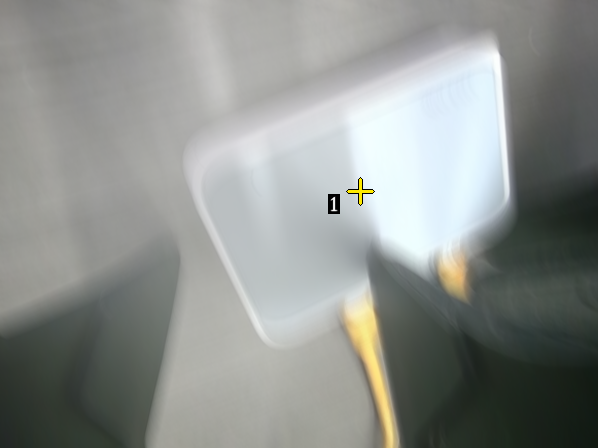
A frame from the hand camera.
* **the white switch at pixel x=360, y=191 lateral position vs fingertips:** Right: 2.8 cm
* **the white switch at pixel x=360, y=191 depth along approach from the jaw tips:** 1.0 cm
